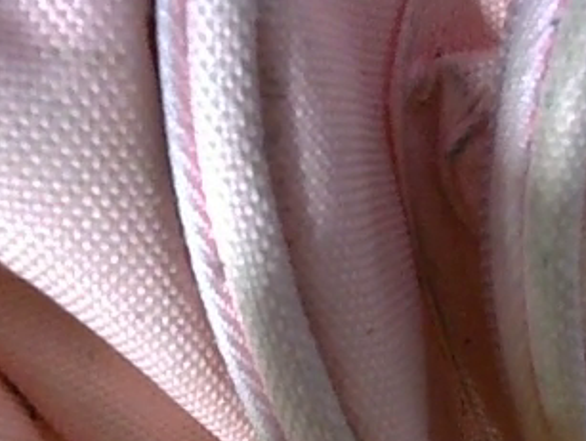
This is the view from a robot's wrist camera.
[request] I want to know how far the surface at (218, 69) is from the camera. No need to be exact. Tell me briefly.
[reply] Roughly 63 mm.
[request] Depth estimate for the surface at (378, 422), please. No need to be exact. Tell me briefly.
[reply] 68 mm, roughly.
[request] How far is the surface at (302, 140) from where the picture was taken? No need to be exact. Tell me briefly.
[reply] The surface at (302, 140) sits about 65 mm away.
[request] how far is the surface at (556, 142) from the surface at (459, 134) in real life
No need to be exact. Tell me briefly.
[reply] The distance is about 10 mm.
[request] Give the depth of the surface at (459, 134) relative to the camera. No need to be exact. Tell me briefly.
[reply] Its depth is about 74 mm.
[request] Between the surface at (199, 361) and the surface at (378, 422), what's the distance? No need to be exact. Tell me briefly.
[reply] ~18 mm
